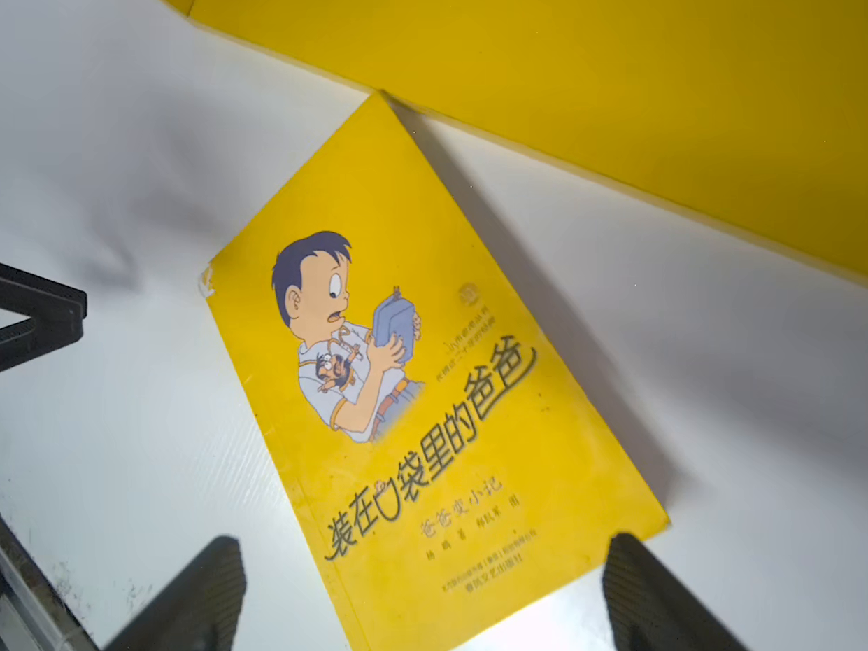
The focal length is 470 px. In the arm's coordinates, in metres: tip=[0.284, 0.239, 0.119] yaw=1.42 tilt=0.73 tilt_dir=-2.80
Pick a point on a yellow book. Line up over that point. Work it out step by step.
Yellow book: at (461, 479)
Going straight down, the gripper lands at: (517, 476)
Error right in the image: about -0.024 m
Error up in the image: about -0.003 m
Image right, in the arm's axes = (cos(yaw), sin(yaw)) = (cos(1.42), sin(1.42)) = (0.150, 0.989)
Image up, in the arm's axes = (-sin(yaw), cos(yaw)) = (-0.989, 0.150)
Move = error right * image right + error up * image up = -0.024 * (0.150, 0.989) + (-0.003) * (-0.989, 0.150) = (-0.001, -0.024) m
Goal = tip + move = (0.284, 0.239) + (-0.001, -0.024) = (0.283, 0.215) m
Length of the move = sqrt((-0.001)^2 + (-0.024)^2) = 0.024 m
Lined up before the move (within 0.02 m)? 0.024 >= 0.02, so no
